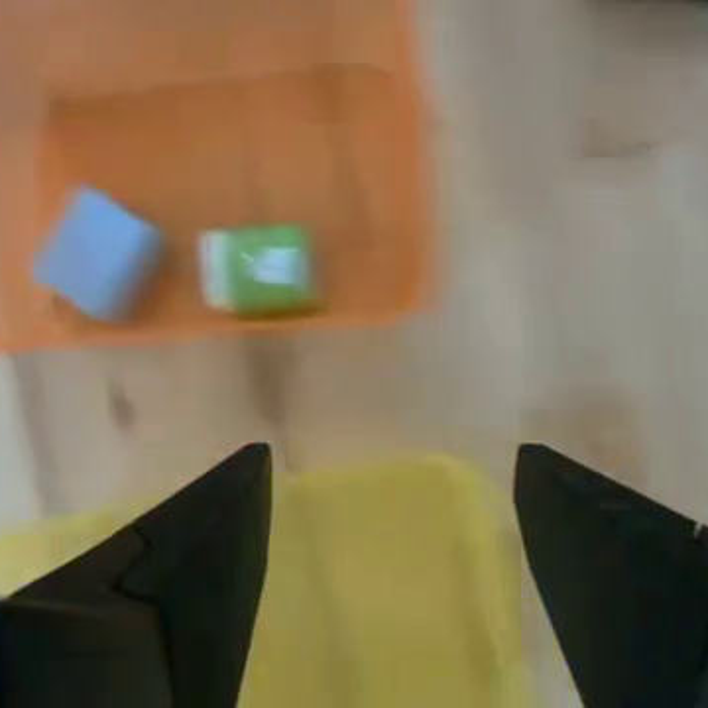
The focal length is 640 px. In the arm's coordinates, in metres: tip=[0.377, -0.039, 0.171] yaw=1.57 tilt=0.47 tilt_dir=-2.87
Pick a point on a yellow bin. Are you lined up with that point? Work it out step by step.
Yellow bin: at (372, 561)
Going straight down, the gripper lands at: (414, 443)
Gap right in the picture ≈ -0.018 m
Gap up in the picture ≈ -0.050 m
Picture right, in the arm's axes = (cos(yaw), sin(yaw)) = (cos(1.57), sin(1.57)) = (0.001, 1.000)
Picture up, in the arm's axes = (-sin(yaw), cos(yaw)) = (-1.000, 0.001)
Move = gap right · picture right + gap up · picture up = -0.018 · (0.001, 1.000) + (-0.050) · (-1.000, 0.001) = (0.050, -0.018) m
New position = tip + move = (0.377, -0.039) + (0.050, -0.018) = (0.427, -0.057) m
Distance to move = √(0.050² + (-0.018)²) = 0.053 m
Lined up (within 0.02 m)? 0.053 ≥ 0.02, so no
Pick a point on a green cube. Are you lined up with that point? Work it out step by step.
Green cube: at (258, 270)
Going straight down, the gripper lands at: (414, 443)
Gap right in the picture ≈ -0.057 m
Gap up in the picture ≈ 0.066 m
Picture right, in the arm's axes = (cos(yaw), sin(yaw)) = (cos(1.57), sin(1.57)) = (0.001, 1.000)
Picture up, in the arm's axes = (-sin(yaw), cos(yaw)) = (-1.000, 0.001)
Move = gap right · picture right + gap up · picture up = -0.057 · (0.001, 1.000) + 0.066 · (-1.000, 0.001) = (-0.066, -0.057) m
New position = tip + move = (0.377, -0.039) + (-0.066, -0.057) = (0.311, -0.096) m
Distance to move = √((-0.066)² + (-0.057)²) = 0.087 m
Lined up (within 0.02 m)? 0.087 ≥ 0.02, so no
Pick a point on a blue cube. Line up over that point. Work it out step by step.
Blue cube: at (97, 254)
Going straight down, the gripper lands at: (414, 443)
Gap right in the picture ≈ -0.127 m
Gap up in the picture ≈ 0.077 m
Picture right, in the arm's axes = (cos(yaw), sin(yaw)) = (cos(1.57), sin(1.57)) = (0.001, 1.000)
Picture up, in the arm's axes = (-sin(yaw), cos(yaw)) = (-1.000, 0.001)
Move = gap right · picture right + gap up · picture up = -0.127 · (0.001, 1.000) + 0.077 · (-1.000, 0.001) = (-0.077, -0.127) m
New position = tip + move = (0.377, -0.039) + (-0.077, -0.127) = (0.300, -0.166) m
Distance to move = √((-0.077)² + (-0.127)²) = 0.149 m
Already lined up (within 0.02 m)? 0.149 ≥ 0.02, so no
